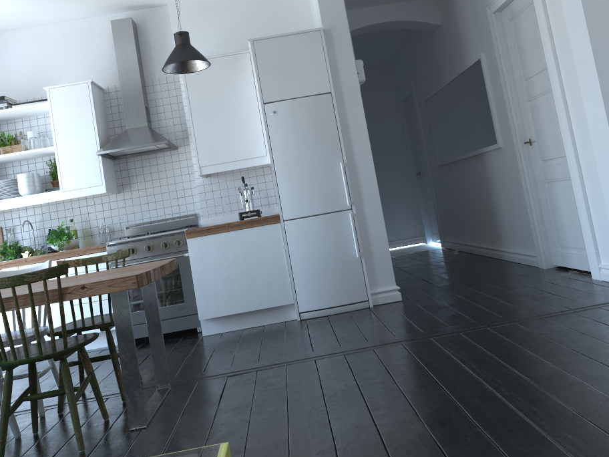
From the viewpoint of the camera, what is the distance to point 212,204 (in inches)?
218

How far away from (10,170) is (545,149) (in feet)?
16.1

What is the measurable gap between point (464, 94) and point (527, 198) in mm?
1640

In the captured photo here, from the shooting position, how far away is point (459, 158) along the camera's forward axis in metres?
7.00

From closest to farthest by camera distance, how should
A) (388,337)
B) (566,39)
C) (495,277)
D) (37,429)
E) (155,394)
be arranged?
1. (37,429)
2. (155,394)
3. (388,337)
4. (566,39)
5. (495,277)

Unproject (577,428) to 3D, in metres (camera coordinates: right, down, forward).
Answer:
(0.91, 0.66, 2.07)

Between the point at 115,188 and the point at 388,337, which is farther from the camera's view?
the point at 115,188

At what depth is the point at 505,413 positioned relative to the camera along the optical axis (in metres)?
2.30

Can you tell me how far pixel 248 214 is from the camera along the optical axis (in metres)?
5.12

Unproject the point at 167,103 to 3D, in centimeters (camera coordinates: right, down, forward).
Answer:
(-134, -121, 564)

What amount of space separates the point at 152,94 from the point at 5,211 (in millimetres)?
1785

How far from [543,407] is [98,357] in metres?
2.46

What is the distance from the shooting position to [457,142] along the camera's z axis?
22.9 feet

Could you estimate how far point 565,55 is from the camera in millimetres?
4203

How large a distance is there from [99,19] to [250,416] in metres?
4.41

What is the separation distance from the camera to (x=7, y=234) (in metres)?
5.56

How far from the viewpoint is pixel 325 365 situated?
3417 mm

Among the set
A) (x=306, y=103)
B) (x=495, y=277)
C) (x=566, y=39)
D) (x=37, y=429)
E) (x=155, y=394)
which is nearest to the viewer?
(x=37, y=429)

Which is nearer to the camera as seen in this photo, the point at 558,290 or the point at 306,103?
the point at 558,290

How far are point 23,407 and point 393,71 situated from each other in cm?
768

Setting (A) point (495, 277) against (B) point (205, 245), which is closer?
(B) point (205, 245)

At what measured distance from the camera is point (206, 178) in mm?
5531

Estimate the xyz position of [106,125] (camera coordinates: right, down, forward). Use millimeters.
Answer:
(-1905, -984, 5566)
